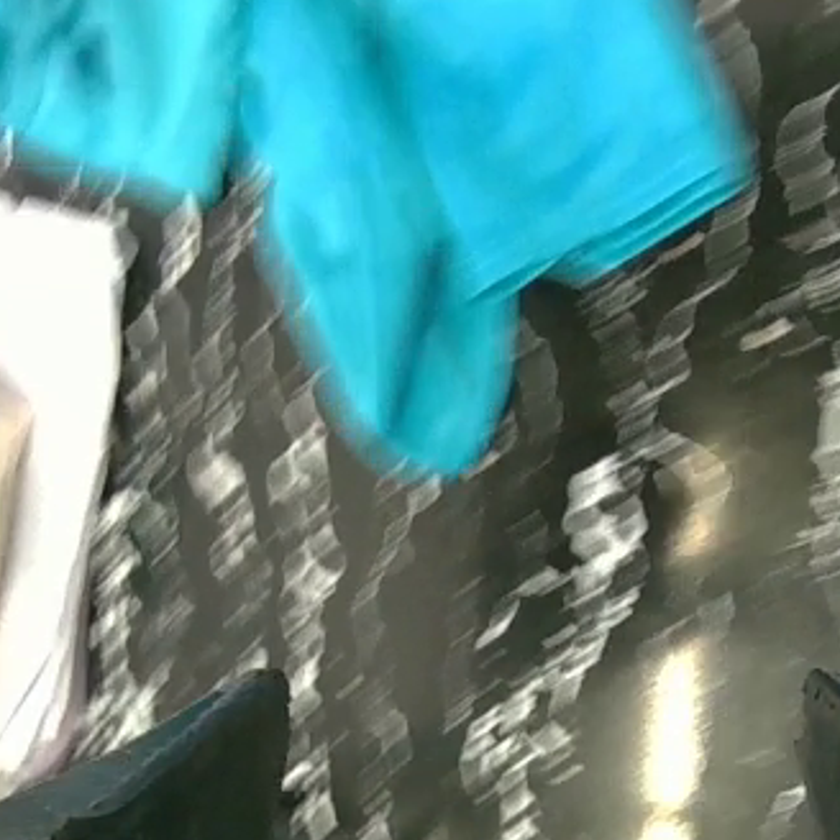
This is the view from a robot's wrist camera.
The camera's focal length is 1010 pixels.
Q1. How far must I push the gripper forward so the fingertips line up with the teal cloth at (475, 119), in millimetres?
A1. About 317 mm, forward only.

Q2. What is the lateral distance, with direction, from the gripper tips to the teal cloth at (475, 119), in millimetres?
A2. Roughly 27 mm to the left for the teal cloth at (475, 119).

